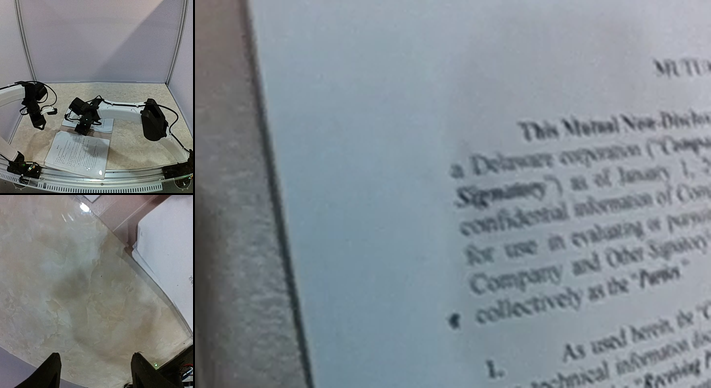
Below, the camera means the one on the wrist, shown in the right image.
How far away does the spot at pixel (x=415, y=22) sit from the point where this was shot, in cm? Roughly 11.0 centimeters from the viewpoint.
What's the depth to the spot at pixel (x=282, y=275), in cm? 9.5 centimeters or so.
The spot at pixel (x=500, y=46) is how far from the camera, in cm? About 11.4 centimeters.
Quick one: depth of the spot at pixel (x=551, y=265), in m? Depth: 0.110 meters.
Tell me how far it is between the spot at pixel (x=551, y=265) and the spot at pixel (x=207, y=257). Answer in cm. It comes to 5.5 centimeters.
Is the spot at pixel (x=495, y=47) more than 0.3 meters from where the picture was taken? No
